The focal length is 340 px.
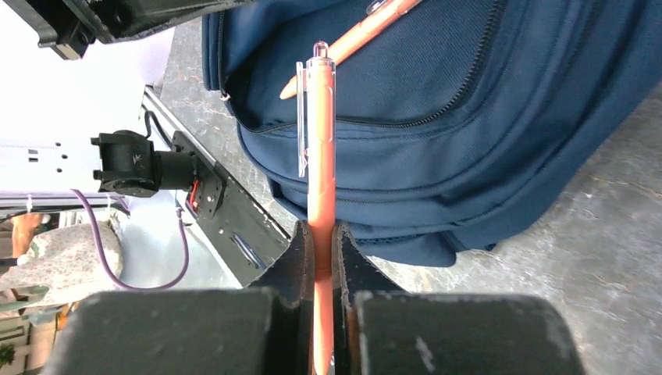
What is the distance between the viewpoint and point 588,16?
0.13 meters

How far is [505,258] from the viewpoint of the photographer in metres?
0.25

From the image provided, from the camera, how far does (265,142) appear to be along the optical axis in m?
0.26

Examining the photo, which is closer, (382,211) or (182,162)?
(382,211)

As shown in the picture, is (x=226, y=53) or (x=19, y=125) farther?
(x=19, y=125)

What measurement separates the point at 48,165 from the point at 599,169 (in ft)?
1.79

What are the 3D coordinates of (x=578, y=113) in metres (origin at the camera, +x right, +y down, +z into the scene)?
(0.108, -0.033, 0.146)

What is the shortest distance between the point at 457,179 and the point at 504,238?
9.9 cm

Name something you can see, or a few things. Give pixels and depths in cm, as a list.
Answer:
- orange pen (321, 141): 13.1 cm

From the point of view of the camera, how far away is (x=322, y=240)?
0.380 ft

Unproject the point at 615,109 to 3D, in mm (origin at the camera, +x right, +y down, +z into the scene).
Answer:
(125, -34, 146)

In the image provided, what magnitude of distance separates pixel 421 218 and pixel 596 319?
5.48 inches

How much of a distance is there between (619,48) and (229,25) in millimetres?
206

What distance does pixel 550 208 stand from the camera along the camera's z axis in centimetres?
22.9

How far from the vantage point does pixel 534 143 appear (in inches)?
5.96

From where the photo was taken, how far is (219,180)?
50.7 cm

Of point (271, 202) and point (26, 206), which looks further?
point (26, 206)

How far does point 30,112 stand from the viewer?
640 mm
